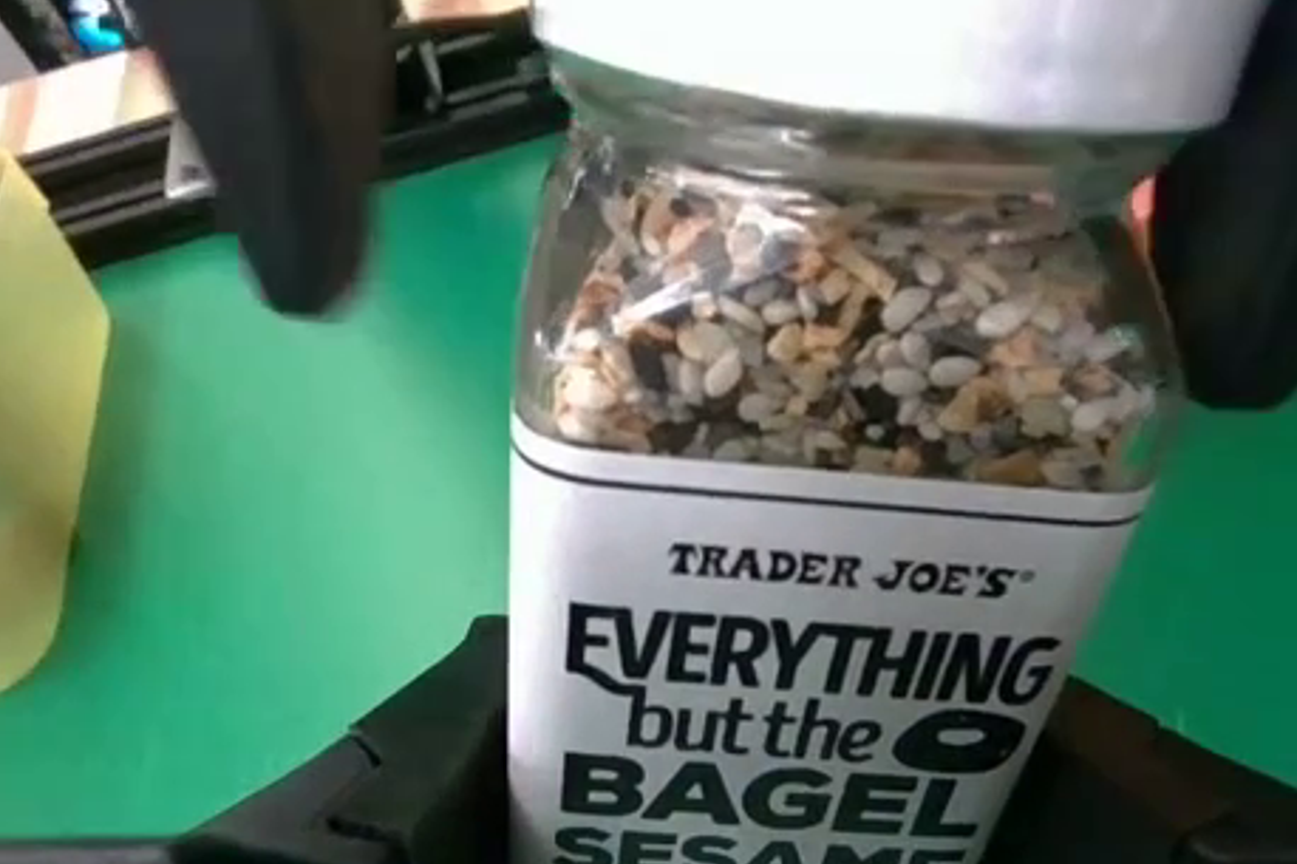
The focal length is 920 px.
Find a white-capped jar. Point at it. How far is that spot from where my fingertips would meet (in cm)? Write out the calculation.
Where the fingertips would meet: pixel (716, 662), depth ≈ 11.0 cm
White-capped jar: pixel (822, 553), depth ≈ 6.1 cm
Forward = object depth − fingertip depth = 6.1 − 11.0 = -4.9 cm
Right of the fingertips ≈ 0.3 cm
Down from the fingertips ≈ -1.6 cm
Distance = √(forward² + right² + down²) = √((-4.9)² + 0.3² + (-1.6)²) = 5.2 cm
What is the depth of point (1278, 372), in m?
0.06
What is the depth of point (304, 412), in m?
0.31
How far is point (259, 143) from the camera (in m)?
0.05
